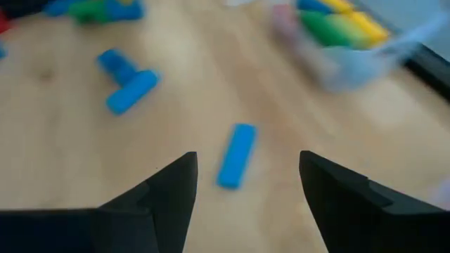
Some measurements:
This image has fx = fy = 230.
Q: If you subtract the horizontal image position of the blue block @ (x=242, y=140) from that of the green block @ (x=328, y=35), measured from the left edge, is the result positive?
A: Yes.
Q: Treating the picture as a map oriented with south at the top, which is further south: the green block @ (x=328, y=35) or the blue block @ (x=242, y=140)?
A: The green block.
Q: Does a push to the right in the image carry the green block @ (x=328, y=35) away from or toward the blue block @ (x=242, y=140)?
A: Away from.
